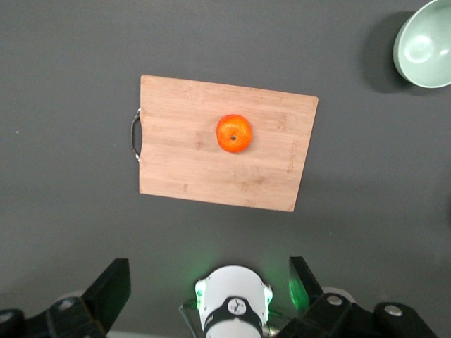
Horizontally in the image, which side of the orange located at 234,130 is the gripper on? -> left
The gripper should back off from the cutting board located at 184,165; which way should it move sideways? -> right
In which vertical direction within the image would the gripper move away from the orange located at 234,130? -> down
Which vertical direction in the frame moves the gripper away from the cutting board located at 184,165? -> down
